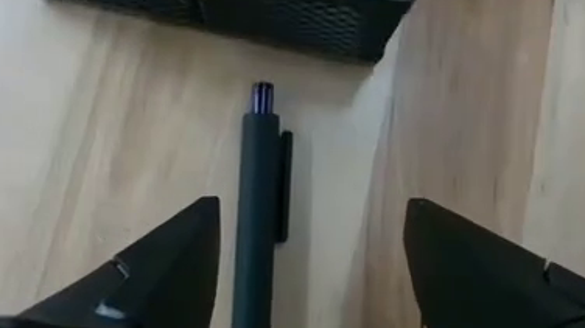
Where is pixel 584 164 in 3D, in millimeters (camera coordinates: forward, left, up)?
(144, -82, 0)

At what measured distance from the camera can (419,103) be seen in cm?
14.5

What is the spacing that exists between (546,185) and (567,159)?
10mm

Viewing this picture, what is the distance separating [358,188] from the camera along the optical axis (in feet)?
0.46

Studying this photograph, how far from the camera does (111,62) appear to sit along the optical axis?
141 millimetres

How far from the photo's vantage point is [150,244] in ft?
0.26

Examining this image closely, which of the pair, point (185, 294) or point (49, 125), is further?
point (49, 125)

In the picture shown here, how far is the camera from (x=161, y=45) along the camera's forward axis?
0.14m

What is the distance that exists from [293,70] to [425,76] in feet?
0.13

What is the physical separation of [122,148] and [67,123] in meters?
0.02

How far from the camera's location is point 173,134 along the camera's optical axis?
0.456 ft

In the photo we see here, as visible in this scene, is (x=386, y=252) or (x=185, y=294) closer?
(x=185, y=294)

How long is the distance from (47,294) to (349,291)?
7.8 centimetres

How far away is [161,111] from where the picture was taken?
0.14 m

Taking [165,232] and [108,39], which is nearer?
[165,232]

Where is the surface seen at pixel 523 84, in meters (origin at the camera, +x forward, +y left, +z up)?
(0.147, -0.067, 0.023)

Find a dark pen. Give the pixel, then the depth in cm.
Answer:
(254, 210), 13.0 cm

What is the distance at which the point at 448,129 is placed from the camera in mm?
144
